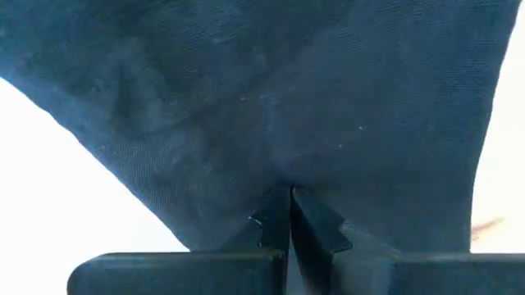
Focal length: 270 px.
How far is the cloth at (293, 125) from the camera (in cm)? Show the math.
Physical size ~ 15.7 cm
Opposite edges: (63, 125), (486, 125)
Apparent size = 486 - 63 = 423 px
Depth = focal length * physical size / apparent size = 270 * 15.7 / 423 = 10.0 cm
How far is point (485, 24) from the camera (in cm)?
8.5
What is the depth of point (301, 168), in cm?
10.4
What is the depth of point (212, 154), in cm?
10.0
